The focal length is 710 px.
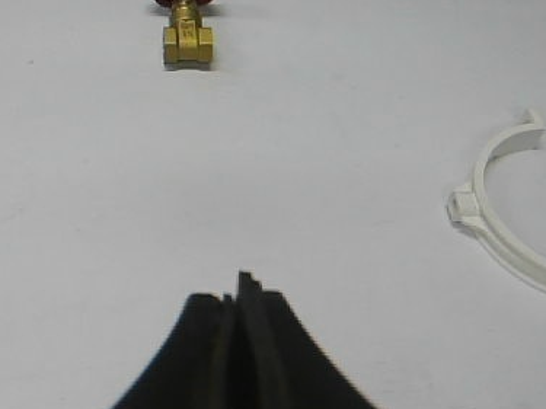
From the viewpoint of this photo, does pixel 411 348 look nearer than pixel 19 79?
Yes

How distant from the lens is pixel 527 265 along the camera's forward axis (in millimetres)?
412

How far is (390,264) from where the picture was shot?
413 millimetres

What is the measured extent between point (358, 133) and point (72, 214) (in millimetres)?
192

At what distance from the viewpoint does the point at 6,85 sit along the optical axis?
46.0cm

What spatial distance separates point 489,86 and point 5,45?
1.119 feet

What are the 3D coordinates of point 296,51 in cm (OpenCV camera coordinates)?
(1.7, -11.1, 51.5)

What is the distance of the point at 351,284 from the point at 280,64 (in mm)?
181

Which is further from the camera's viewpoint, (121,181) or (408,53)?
(408,53)

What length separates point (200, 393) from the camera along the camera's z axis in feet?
0.287

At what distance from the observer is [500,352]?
388 mm

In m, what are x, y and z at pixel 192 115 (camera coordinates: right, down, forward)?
(-0.053, -0.058, 0.465)

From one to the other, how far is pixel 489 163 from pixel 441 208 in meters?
0.054

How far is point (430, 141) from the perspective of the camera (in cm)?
47.6

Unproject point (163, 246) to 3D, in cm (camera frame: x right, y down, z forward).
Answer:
(-6.2, 2.4, 40.2)

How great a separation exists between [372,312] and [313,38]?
226 millimetres

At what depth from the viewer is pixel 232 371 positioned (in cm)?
11.3

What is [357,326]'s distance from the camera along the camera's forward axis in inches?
15.21

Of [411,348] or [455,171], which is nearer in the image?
[411,348]

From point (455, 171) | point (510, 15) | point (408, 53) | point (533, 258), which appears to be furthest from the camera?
point (510, 15)

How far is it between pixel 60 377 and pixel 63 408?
16 millimetres

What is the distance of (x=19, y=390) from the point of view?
13.49 inches

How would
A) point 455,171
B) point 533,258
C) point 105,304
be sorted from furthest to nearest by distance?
1. point 455,171
2. point 533,258
3. point 105,304
